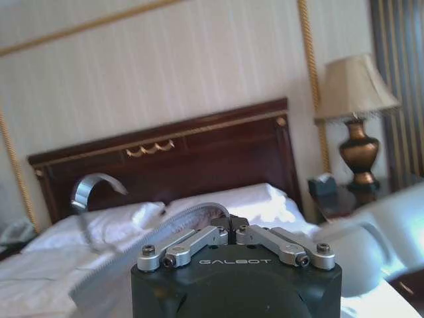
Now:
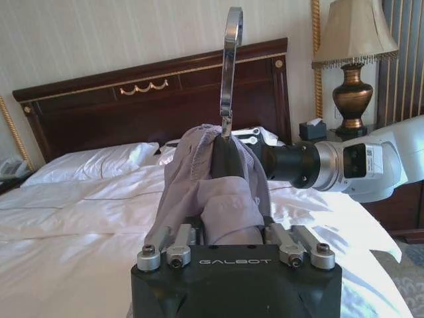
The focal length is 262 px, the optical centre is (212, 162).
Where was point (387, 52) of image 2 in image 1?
[387, 107]
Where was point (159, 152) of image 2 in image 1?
[164, 212]
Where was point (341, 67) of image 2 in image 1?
[344, 122]
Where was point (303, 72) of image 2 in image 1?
[306, 128]
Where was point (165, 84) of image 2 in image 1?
[171, 145]
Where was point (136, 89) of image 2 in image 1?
[142, 150]
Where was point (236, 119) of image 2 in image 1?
[242, 177]
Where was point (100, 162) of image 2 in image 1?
[103, 225]
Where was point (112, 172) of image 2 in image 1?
[114, 236]
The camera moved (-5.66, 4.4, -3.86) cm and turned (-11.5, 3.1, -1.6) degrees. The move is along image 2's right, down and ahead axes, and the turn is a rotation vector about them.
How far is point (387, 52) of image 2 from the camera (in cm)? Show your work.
In image 1: (387, 107)
Lens distortion: small
Without the rotation = (387, 107) rotated by (11.5, -3.1, 1.6) degrees = (379, 57)
Shift in x = 379 - 387 = -8 px, too small to triangulate
Depth ≈ 127.5 cm
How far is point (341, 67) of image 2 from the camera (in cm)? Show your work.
In image 1: (344, 122)
Lens distortion: small
Without the rotation = (344, 122) rotated by (11.5, -3.1, 1.6) degrees = (335, 71)
Shift in x = 335 - 341 = -6 px, too small to triangulate
Depth ≈ 149.3 cm
